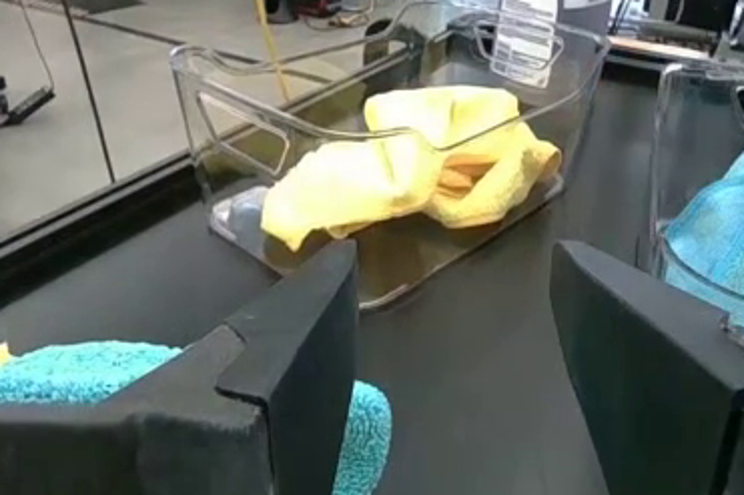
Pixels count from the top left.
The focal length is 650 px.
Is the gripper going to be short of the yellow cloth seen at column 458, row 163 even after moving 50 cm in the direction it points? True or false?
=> false
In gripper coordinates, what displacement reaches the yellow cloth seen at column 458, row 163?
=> right by 2.5 cm, down by 7.7 cm, forward by 27.8 cm
